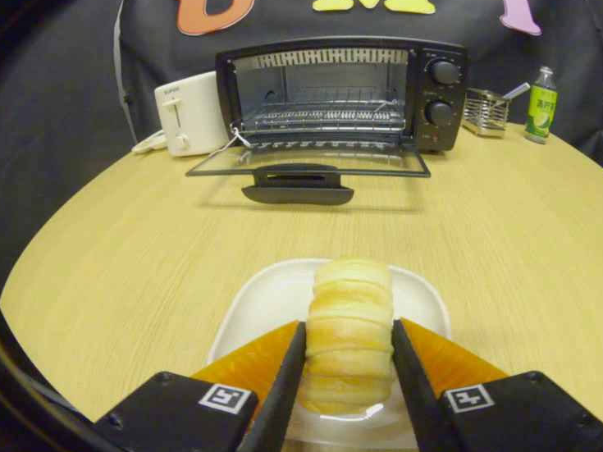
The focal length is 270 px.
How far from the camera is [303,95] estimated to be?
1.624 feet

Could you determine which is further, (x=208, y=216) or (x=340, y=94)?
(x=340, y=94)

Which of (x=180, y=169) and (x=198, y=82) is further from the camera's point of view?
(x=180, y=169)

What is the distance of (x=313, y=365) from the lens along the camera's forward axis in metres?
0.114

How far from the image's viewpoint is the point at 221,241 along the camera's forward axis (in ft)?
0.774

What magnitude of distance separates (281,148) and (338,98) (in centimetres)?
21.9

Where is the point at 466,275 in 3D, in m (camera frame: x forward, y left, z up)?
(0.164, -0.117, -0.042)

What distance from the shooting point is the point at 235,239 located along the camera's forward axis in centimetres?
23.6

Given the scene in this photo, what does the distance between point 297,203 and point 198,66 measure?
0.721m

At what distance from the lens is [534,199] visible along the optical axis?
0.222 m

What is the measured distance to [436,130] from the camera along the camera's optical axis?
0.294m

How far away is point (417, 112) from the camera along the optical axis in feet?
0.932

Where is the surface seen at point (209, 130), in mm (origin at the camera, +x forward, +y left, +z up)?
(390, 153, 171)

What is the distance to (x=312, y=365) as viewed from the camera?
0.115 metres

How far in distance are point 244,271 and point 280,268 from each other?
30 millimetres

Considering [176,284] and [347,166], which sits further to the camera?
[347,166]

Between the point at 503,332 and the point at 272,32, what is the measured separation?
84.2 centimetres

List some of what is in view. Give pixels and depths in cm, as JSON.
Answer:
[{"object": "bread roll", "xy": [351, 332], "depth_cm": 11.7}, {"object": "table", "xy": [150, 251], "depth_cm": 23.8}, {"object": "toaster oven", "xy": [340, 97], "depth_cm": 48.7}, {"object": "white plate", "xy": [268, 299], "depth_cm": 18.2}]
